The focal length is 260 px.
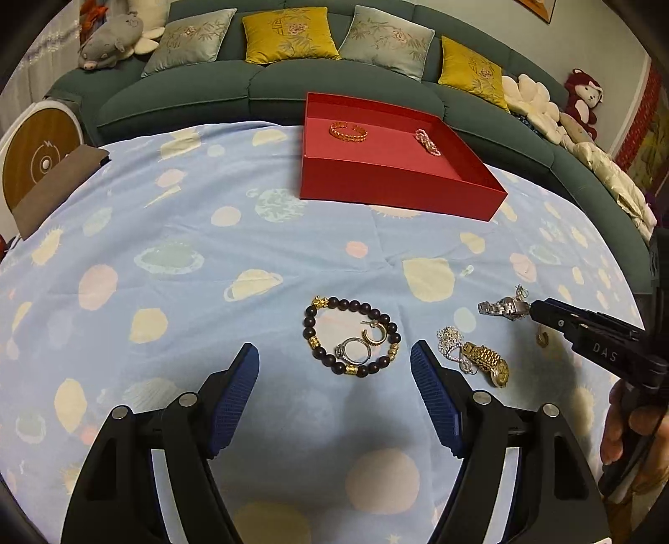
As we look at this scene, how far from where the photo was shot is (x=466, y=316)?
197 mm

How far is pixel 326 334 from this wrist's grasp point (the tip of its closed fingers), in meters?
0.042

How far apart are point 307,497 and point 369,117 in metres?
0.488

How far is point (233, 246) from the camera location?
0.663 feet

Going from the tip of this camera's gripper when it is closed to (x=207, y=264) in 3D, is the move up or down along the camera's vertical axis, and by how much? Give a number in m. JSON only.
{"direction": "up", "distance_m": 0.048}

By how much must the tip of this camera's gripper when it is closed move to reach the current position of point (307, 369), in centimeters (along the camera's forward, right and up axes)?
(2.5, -1.8, -2.0)

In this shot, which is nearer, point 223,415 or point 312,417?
point 223,415

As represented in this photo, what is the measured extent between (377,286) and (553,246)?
0.325 metres

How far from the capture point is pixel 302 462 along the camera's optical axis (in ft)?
0.401

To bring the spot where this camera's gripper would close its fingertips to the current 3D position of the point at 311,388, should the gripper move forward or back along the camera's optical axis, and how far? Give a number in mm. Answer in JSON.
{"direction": "forward", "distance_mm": 19}

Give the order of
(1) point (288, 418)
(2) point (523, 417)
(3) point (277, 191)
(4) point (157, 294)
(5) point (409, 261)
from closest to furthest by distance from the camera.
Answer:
(2) point (523, 417)
(1) point (288, 418)
(4) point (157, 294)
(5) point (409, 261)
(3) point (277, 191)

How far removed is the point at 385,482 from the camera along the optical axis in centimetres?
11.9

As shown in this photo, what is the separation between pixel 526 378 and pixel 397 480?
14.2cm

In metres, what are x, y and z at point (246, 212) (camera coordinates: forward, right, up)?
(0.227, -0.083, 0.064)

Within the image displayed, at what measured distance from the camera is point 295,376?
0.152 m

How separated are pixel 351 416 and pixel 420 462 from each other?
0.183 feet

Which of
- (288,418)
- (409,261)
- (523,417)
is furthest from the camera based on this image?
(409,261)

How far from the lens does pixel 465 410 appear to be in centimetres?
6.9

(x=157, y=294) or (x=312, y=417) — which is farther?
(x=157, y=294)

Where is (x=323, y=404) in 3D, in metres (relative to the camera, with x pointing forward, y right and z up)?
(0.145, -0.008, -0.075)

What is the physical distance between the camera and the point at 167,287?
16.9 cm

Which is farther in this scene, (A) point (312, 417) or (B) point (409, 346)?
(B) point (409, 346)

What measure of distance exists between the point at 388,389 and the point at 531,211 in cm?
39.4

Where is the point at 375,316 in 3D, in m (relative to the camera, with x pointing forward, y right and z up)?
(0.182, 0.028, -0.025)

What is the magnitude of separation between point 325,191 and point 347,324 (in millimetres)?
131

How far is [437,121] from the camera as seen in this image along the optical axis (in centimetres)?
37.4

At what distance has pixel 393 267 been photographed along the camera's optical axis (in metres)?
0.206
